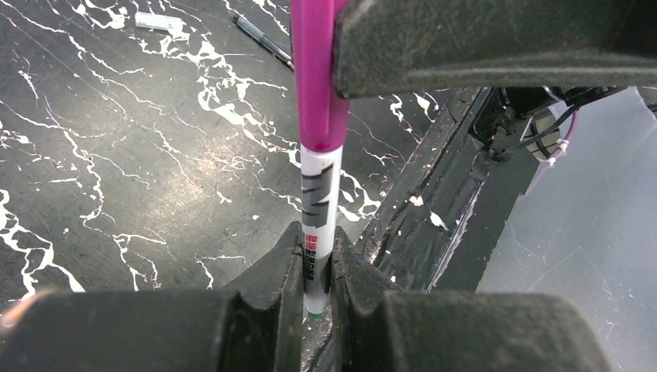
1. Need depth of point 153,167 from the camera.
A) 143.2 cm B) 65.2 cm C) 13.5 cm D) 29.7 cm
D)
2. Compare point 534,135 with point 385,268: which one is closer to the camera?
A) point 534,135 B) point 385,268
B)
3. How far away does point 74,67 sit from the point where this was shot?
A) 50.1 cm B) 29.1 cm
B)
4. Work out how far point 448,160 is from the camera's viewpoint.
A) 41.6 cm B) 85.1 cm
A)
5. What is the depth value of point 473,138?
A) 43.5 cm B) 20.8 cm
A)
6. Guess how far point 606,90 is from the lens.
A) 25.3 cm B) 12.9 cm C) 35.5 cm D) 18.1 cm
C)
